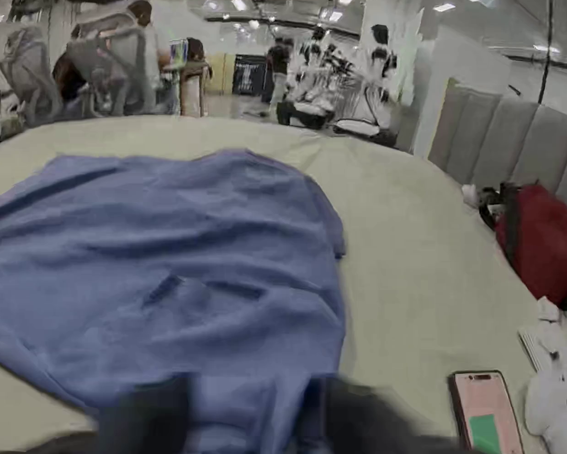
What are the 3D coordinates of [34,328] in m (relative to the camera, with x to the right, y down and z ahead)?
(-0.202, 0.075, 0.133)

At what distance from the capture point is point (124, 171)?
40.3cm

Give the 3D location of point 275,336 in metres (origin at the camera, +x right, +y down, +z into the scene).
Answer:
(-0.005, 0.075, 0.168)

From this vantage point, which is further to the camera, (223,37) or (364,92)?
(223,37)

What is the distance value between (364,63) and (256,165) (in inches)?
107.24

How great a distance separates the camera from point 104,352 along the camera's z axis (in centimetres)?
12.7

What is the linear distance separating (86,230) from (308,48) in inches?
148.37

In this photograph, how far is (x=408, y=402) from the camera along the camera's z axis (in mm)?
161

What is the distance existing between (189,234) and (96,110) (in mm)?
1635

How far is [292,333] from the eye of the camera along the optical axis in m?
0.175

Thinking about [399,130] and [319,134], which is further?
[399,130]

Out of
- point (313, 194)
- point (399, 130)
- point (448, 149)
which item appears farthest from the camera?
point (399, 130)

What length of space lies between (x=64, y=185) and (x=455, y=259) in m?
0.652

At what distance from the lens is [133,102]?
1263 millimetres

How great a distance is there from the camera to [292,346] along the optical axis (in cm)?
16.5

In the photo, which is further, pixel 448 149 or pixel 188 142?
pixel 448 149

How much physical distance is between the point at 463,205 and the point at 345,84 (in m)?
3.370

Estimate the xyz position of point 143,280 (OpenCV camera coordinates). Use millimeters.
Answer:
(-125, 45, 205)

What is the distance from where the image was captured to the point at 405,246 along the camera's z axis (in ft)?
1.163

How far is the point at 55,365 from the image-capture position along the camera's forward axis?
4.48 inches

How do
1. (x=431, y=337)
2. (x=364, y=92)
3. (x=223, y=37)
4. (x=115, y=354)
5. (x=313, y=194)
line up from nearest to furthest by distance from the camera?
(x=115, y=354) < (x=431, y=337) < (x=313, y=194) < (x=364, y=92) < (x=223, y=37)

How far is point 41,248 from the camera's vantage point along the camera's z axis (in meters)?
0.207

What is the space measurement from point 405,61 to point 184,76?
9.439ft
